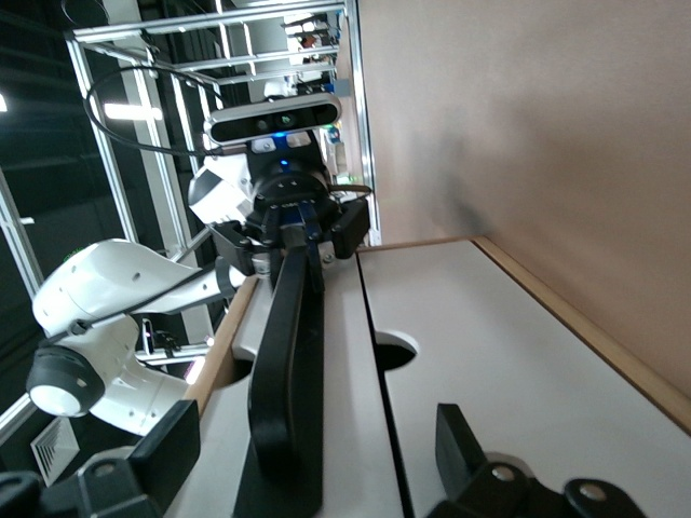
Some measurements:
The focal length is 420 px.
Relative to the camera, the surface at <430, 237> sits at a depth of 60.9 centimetres.
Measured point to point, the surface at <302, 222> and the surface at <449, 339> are 13.3 centimetres apart.
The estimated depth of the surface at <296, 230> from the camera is 29.3 centimetres.
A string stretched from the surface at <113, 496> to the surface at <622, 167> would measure 21.7 centimetres.
